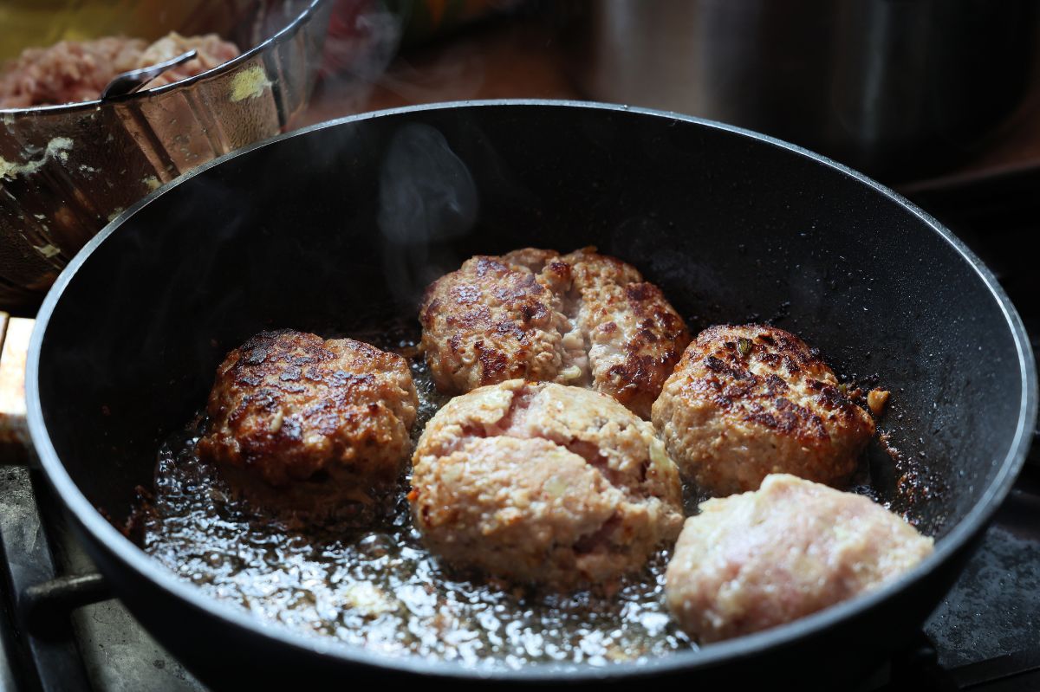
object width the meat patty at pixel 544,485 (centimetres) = 7.5
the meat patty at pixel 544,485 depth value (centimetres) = 38.4
